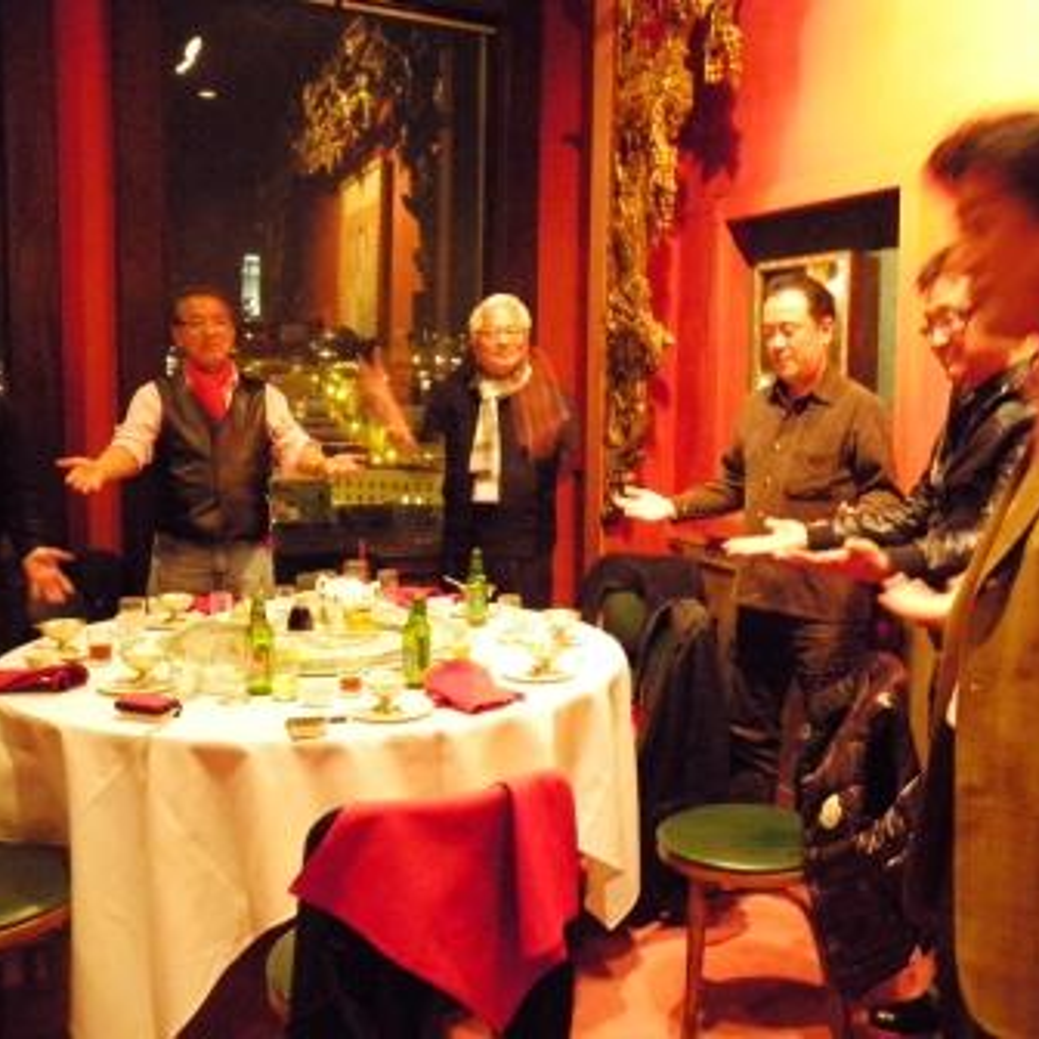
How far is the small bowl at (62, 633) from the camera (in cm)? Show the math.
Edges: (39, 627), (85, 627)
Actual span ≈ 11.8 cm
Span in the image = 85 − 39 = 46 px
Focal length ≈ 1120 px
Distance = focal length × actual span ÷ span in the image = 1120 × 11.8 ÷ 46 = 287.3 cm
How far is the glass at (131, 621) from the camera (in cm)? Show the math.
Edges: (132, 596), (131, 644)
Actual span ≈ 13.0 cm
Span in the image = √((132 − 131)² + (644 − 596)²) = 48 px
Distance = focal length × actual span ÷ span in the image = 1120 × 13.0 ÷ 48 = 303.3 cm
